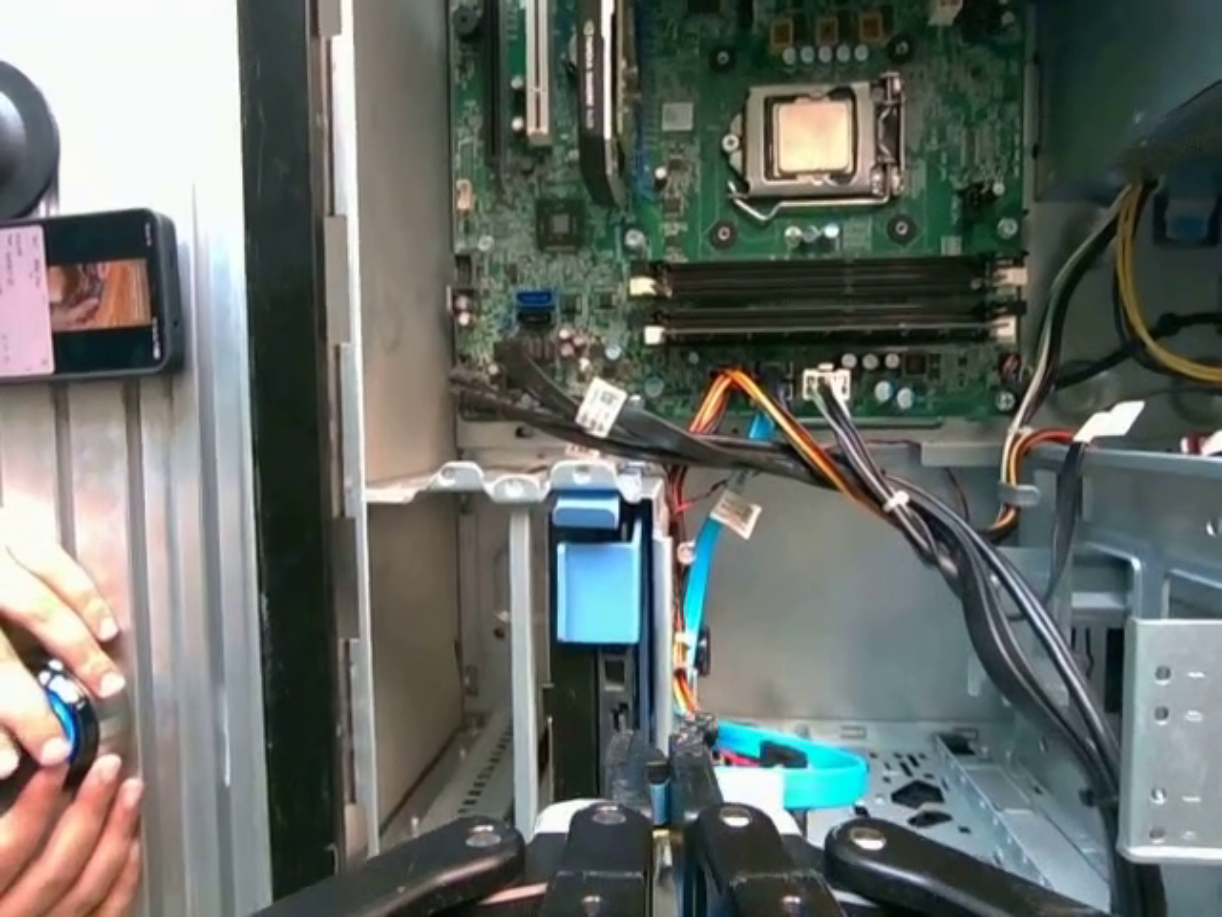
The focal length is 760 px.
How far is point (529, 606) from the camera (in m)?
0.204
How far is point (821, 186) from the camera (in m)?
0.317
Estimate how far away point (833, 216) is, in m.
0.321
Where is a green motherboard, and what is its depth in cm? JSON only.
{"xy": [795, 201], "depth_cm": 32.1}
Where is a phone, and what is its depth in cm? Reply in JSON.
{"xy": [90, 295], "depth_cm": 36.2}
